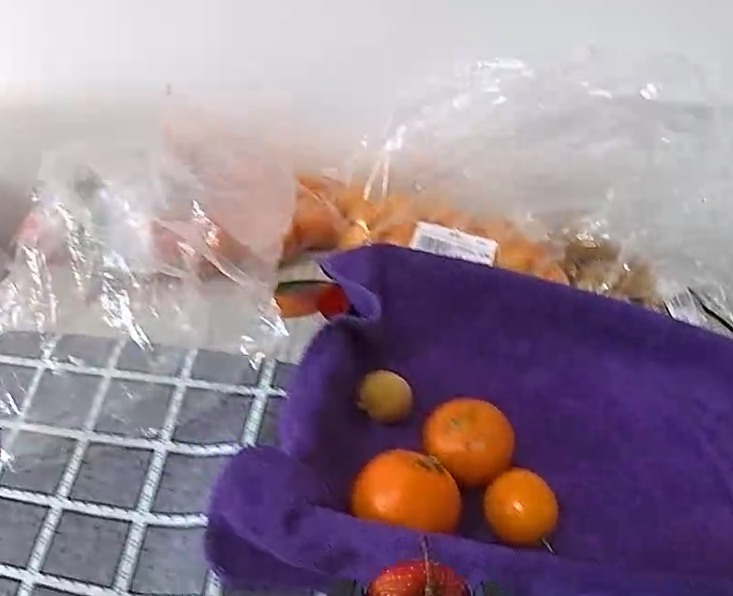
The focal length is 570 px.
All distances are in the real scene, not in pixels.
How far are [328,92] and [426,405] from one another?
0.278m

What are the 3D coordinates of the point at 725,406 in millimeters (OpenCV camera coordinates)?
(241, 60, 323)

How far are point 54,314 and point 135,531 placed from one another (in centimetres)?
14.2

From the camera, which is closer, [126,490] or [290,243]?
[126,490]

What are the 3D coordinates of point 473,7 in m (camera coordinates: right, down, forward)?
(0.074, -0.231, 0.397)

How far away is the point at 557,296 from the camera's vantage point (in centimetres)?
34.5

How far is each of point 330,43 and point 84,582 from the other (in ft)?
1.303

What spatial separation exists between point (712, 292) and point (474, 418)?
25.1 cm

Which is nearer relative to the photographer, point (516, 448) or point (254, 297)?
point (516, 448)

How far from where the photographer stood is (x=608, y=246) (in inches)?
15.84

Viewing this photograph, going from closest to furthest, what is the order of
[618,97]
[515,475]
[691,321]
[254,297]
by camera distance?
[515,475], [254,297], [618,97], [691,321]

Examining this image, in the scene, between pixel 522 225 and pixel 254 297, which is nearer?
pixel 254 297

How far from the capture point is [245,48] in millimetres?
423

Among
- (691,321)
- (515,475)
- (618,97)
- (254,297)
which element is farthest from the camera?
(691,321)

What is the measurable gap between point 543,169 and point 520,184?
0.87 inches

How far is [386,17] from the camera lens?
407mm

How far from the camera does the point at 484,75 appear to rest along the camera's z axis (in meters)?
0.376

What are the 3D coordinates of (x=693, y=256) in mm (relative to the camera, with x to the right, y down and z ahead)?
(252, -46, 395)

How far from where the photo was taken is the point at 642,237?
0.398 meters

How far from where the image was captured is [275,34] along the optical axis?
417 mm

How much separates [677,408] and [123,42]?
0.504 meters

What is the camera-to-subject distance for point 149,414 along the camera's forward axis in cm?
26.3

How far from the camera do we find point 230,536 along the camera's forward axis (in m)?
0.193
